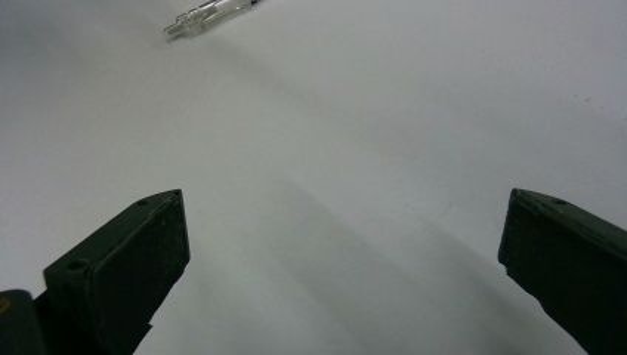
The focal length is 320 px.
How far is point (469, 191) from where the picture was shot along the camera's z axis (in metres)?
0.13

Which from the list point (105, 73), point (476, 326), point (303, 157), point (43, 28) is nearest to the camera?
point (476, 326)

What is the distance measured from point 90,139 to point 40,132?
1.58 inches

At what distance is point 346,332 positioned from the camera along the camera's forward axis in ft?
0.37

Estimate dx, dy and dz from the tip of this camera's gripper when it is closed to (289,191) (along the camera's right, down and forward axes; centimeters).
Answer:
(-1.9, 0.0, 3.1)

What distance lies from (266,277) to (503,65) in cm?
14.9

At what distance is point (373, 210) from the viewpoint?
132 mm

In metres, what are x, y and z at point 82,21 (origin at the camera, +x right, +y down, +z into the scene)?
(-0.179, -0.121, 0.247)

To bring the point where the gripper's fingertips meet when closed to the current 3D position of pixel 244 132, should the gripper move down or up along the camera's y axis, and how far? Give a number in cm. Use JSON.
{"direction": "up", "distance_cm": 2.9}

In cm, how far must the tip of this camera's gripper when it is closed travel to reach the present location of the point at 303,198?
3.1

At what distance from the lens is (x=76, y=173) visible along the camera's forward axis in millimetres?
170

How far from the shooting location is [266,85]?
7.01 inches

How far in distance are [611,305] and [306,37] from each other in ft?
0.59

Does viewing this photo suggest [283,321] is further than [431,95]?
No

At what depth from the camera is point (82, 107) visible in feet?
0.65

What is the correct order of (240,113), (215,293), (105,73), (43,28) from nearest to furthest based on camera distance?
1. (215,293)
2. (240,113)
3. (105,73)
4. (43,28)

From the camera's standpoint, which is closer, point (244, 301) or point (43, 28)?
point (244, 301)

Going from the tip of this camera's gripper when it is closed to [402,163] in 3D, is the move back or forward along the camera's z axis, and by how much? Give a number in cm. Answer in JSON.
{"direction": "forward", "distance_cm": 2.8}

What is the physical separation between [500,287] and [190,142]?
152 millimetres

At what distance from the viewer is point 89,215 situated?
15.5 cm

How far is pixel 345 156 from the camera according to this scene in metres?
0.15

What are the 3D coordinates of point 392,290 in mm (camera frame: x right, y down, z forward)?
(29, 41, 116)

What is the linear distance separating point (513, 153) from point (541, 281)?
7.4 centimetres

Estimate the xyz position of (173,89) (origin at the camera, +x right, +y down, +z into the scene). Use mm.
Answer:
(-83, -52, 190)

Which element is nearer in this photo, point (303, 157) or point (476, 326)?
point (476, 326)

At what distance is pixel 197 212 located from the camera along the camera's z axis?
146mm

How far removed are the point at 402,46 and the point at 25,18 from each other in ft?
1.00
